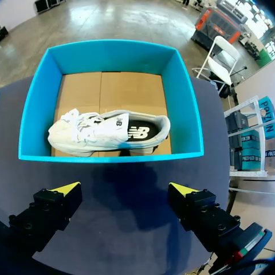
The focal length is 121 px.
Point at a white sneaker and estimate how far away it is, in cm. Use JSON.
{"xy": [106, 133], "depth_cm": 21.8}
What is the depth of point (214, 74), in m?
1.337
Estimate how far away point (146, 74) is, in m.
0.372
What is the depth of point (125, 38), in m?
1.397
